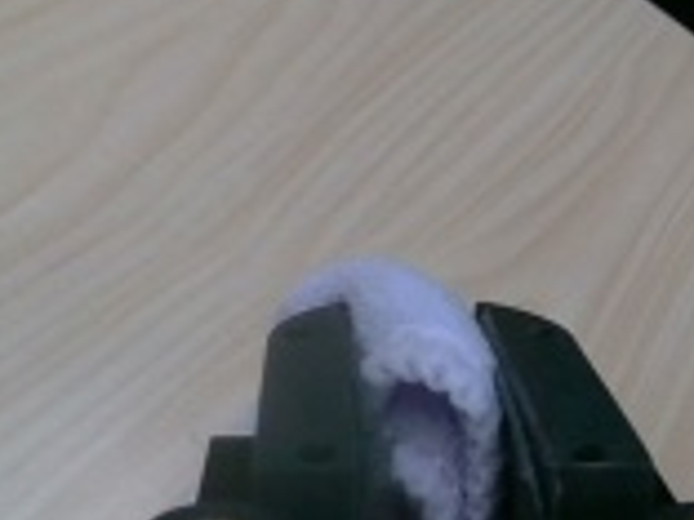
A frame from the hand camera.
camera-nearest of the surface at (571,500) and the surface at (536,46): The surface at (571,500).
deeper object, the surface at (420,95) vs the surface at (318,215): The surface at (420,95).
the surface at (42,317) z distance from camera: 9 in.
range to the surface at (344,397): 3 in.
